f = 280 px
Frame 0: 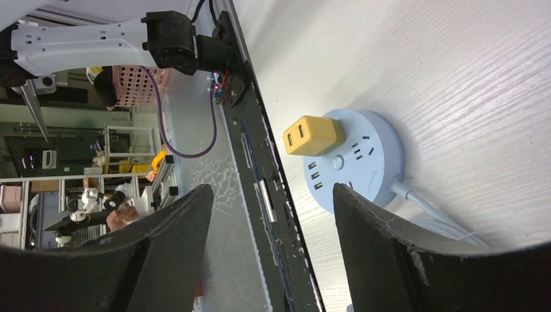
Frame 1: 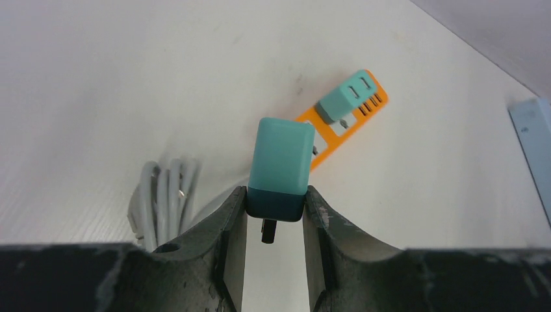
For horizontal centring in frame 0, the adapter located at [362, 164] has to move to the left.
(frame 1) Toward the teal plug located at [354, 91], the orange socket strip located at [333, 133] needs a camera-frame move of 0.5 inches right, 1.3 inches up and 1.4 inches back.
